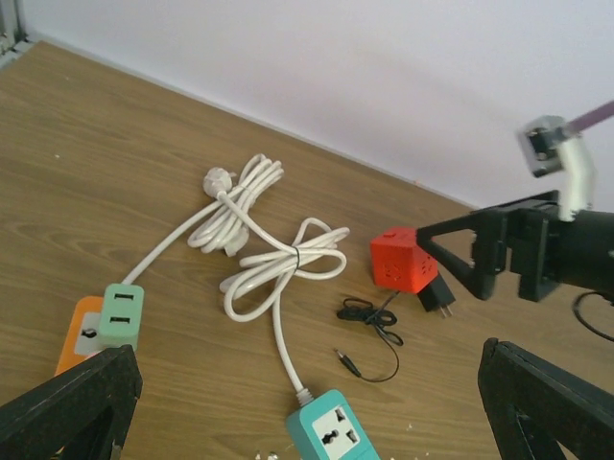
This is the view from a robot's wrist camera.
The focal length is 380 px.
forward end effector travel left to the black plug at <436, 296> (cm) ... 32.0
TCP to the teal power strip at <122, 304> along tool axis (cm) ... 14.4
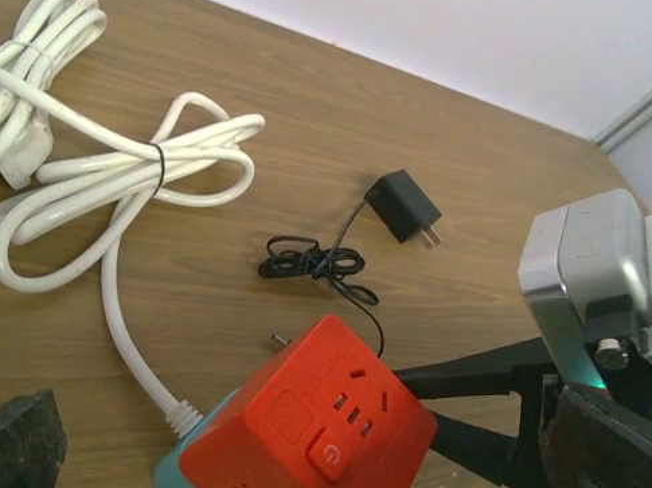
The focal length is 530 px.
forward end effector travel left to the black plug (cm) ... 29.4
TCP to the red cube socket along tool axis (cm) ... 5.5
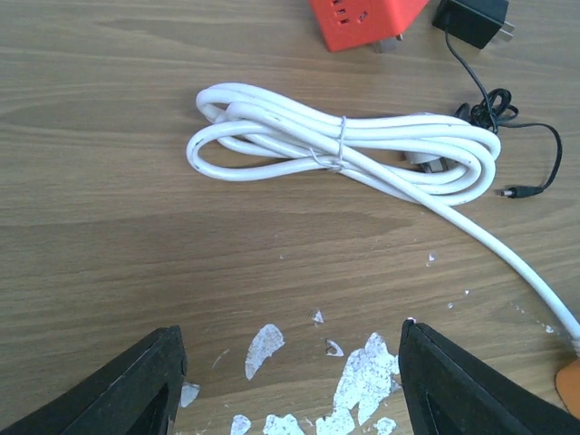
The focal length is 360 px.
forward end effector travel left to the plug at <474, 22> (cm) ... 25.1
